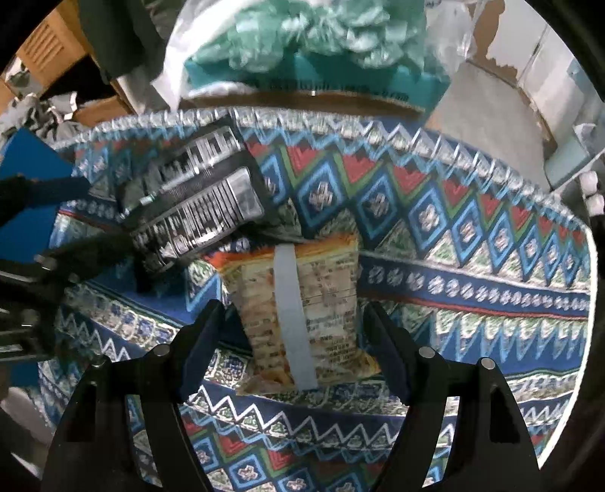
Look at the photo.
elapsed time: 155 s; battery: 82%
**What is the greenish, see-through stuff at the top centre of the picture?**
Crumpled plastic bags

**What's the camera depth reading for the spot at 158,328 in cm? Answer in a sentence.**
Its depth is about 13.9 centimeters.

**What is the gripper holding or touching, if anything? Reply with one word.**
Nothing

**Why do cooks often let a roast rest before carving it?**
Resting helps the meat keep more of its juices when it is sliced.

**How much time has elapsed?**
155 seconds

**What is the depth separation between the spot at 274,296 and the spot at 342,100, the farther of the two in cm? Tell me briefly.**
15.7 centimeters farther.

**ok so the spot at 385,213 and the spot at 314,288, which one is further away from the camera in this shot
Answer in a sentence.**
I think the spot at 385,213.

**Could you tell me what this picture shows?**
A gripper's two dark fingers are positioned around a clear-and-orange printed packet with a pale strip down its middle, on a surface covered with blue patterned cloth, with a black labelled package nearby.

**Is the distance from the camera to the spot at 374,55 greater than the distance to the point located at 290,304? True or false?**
true

